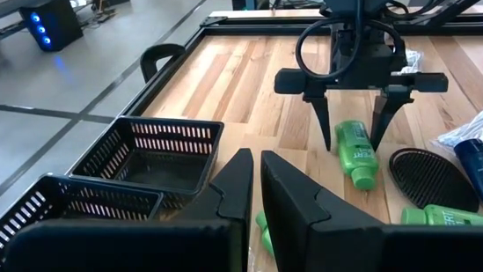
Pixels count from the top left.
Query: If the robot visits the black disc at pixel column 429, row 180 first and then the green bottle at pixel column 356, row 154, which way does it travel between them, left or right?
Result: left
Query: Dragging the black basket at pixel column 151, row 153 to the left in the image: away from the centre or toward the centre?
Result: away from the centre
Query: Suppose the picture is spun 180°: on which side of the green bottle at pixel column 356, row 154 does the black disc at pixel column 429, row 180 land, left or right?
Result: left
